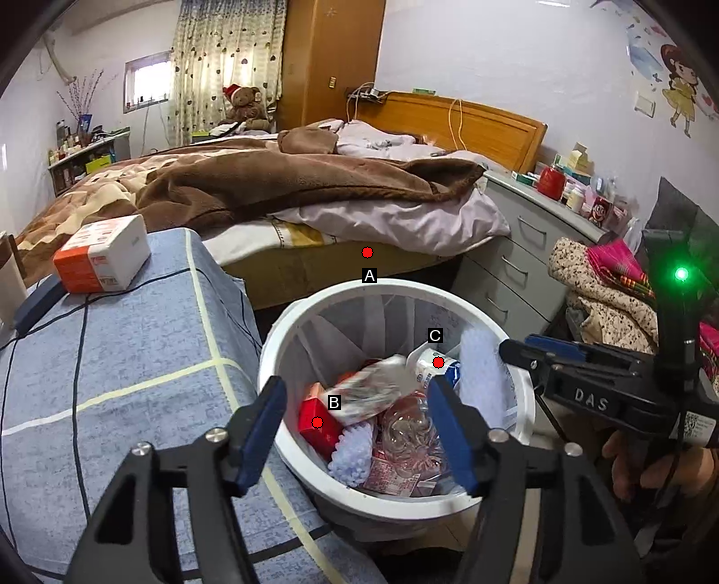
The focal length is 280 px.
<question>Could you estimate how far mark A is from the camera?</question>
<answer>0.689 m</answer>
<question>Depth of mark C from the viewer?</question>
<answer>0.287 m</answer>
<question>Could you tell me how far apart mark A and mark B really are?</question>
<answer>0.529 m</answer>
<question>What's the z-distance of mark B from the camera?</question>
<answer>0.224 m</answer>
